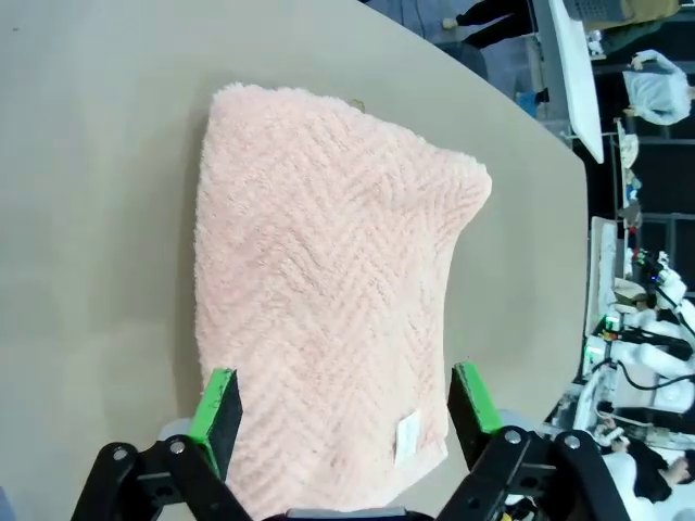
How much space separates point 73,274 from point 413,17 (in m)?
2.167

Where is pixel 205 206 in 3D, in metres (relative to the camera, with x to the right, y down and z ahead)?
(-0.062, -0.027, 0.166)

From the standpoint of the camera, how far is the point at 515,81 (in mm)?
2627

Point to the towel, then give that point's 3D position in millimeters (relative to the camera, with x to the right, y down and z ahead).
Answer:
(325, 294), at (-10, 13, 189)

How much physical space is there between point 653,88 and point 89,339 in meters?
3.297

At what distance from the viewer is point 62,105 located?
138 mm

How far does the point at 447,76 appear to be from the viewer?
366 millimetres

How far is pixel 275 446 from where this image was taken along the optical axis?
173 mm

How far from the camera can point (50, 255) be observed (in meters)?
0.143

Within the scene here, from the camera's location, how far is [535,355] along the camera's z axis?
63.1 centimetres

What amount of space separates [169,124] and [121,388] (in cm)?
13.7

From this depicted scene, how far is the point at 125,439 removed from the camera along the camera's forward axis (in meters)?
0.171

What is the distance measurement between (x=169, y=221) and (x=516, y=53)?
3.382 m

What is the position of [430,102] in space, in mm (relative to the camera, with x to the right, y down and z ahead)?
(80, -156, 345)

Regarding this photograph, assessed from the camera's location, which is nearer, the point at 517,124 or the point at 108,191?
the point at 108,191

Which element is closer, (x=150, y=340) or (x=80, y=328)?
(x=80, y=328)

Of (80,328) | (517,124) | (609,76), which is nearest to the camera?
(80,328)

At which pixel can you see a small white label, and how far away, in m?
(406,436), 0.247 m

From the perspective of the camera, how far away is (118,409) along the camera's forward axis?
0.169 metres
